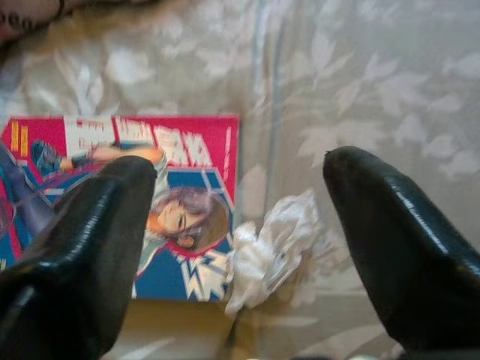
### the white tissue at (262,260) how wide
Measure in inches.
1.7 inches

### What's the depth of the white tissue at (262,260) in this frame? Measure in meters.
0.197 meters

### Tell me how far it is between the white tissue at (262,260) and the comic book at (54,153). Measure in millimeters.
187 millimeters

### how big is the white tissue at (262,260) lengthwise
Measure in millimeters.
82 millimeters

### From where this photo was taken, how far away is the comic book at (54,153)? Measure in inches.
9.7 inches

